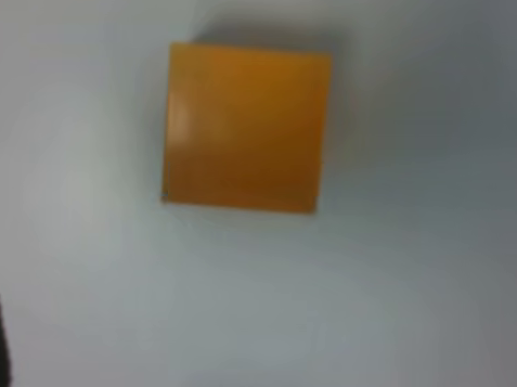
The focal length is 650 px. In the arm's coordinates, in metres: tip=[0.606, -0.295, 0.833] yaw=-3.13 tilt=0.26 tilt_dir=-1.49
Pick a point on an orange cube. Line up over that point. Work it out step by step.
Orange cube: pixel (246, 126)
Going straight down, the gripper lands at: (255, 226)
Offset right in the picture ≈ -0.003 m
Offset up in the picture ≈ 0.031 m
Picture right, in the arm's axes = (cos(yaw), sin(yaw)) = (cos(-3.13), sin(-3.13)) = (-1.000, -0.012)
Picture up, in the arm's axes = (-sin(yaw), cos(yaw)) = (0.012, -1.000)
Move = offset right · picture right + offset up · picture up = -0.003 · (-1.000, -0.012) + 0.031 · (0.012, -1.000) = (0.003, -0.031) m
New position = tip + move = (0.606, -0.295) + (0.003, -0.031) = (0.609, -0.326) m
Distance to move = √(0.003² + (-0.031)²) = 0.031 m
Lined up before moving (within 0.02 m)? 0.031 ≥ 0.02, so no
